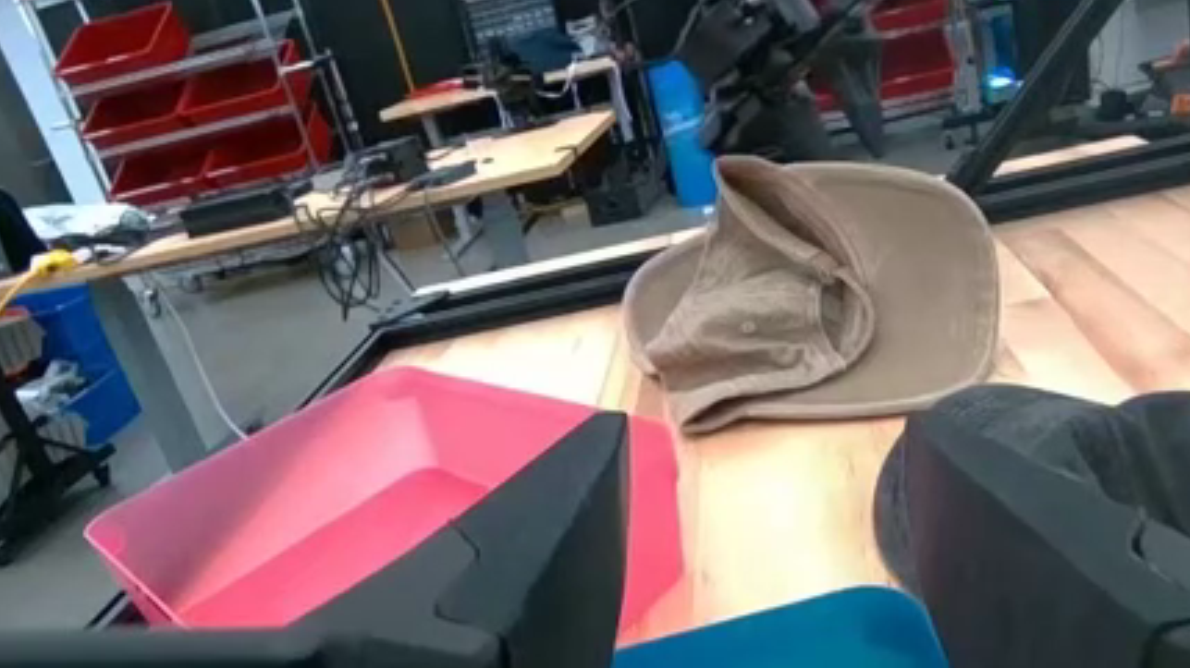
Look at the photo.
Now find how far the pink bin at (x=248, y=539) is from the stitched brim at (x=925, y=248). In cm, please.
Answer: Approx. 42.2 cm.
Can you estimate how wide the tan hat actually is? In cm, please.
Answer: Approx. 14.8 cm.
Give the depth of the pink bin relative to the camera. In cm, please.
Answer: Approx. 49.8 cm.
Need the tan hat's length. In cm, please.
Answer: Approx. 23.0 cm.
